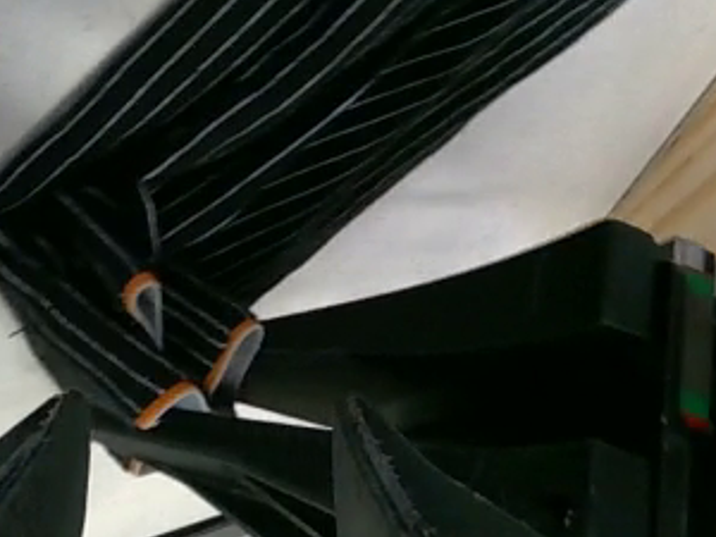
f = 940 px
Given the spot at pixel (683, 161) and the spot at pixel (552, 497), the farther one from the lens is the spot at pixel (683, 161).
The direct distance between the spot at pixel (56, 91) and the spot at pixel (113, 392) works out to six centimetres.
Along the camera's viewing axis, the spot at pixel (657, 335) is seventeen centimetres out.
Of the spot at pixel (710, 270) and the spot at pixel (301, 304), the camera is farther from the spot at pixel (301, 304).
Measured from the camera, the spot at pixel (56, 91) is seventeen centimetres away.
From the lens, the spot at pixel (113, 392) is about eighteen centimetres away.
